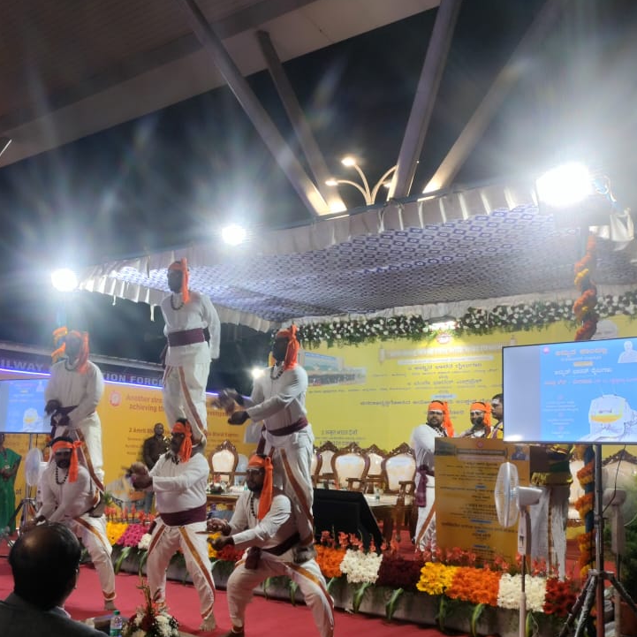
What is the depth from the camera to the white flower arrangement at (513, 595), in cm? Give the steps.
Opposite edges: (497, 592), (546, 592)
Real span across the view ≈ 33.7 cm
Span in the image = 546 - 497 = 49 px
Focal length ≈ 710 px
Distance from the camera = focal length · real span / span in the image = 710 · 33.7 / 49 = 488.3 cm
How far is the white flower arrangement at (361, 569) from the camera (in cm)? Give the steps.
Opposite edges: (339, 566), (380, 566)
Real span across the view ≈ 32.9 cm
Span in the image = 380 - 339 = 41 px
Distance from the camera = focal length · real span / span in the image = 710 · 32.9 / 41 = 569.7 cm
